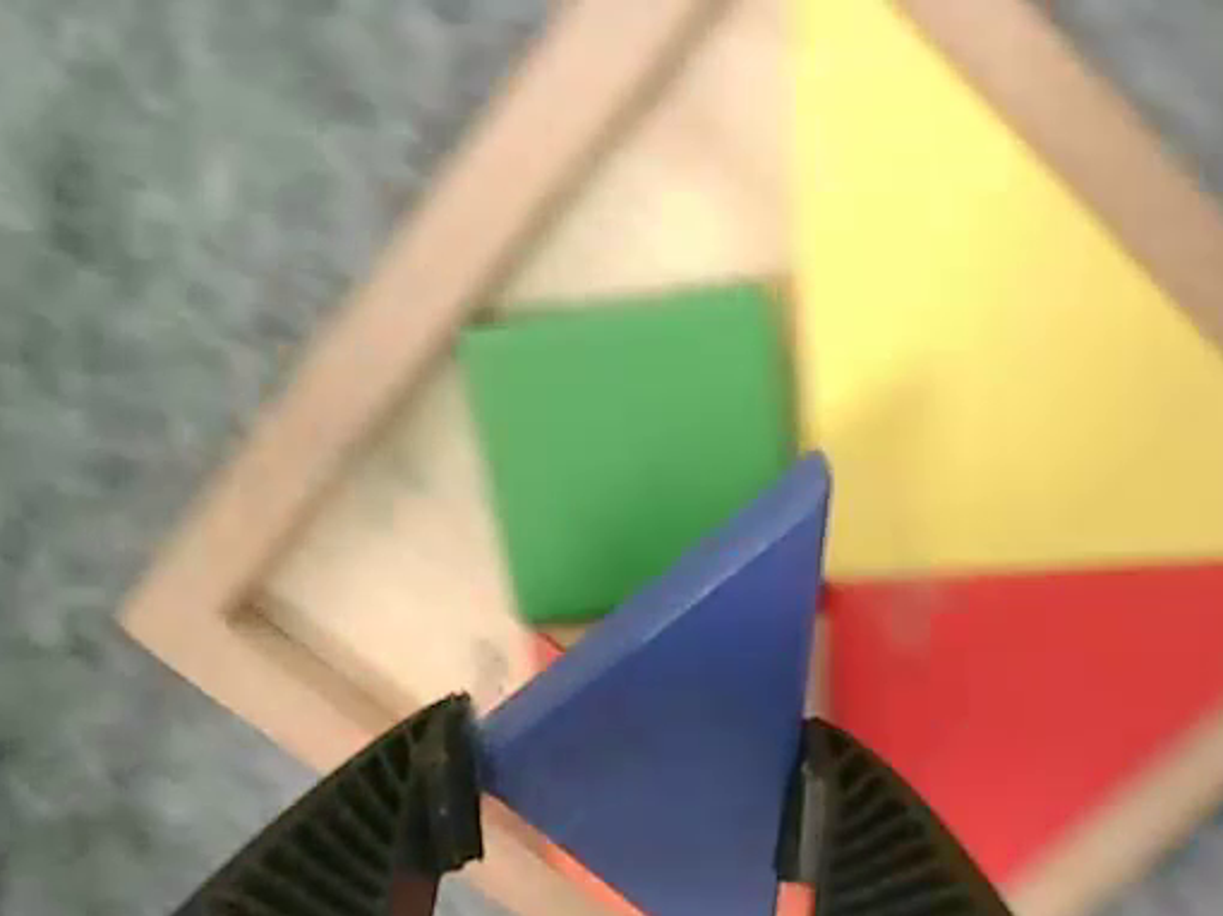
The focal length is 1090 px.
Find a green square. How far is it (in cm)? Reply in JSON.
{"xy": [622, 444], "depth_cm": 12.9}
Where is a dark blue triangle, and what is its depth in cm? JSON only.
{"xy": [682, 720], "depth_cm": 11.2}
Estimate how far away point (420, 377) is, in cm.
13.4
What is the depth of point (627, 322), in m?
0.125
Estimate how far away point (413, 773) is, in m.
0.110
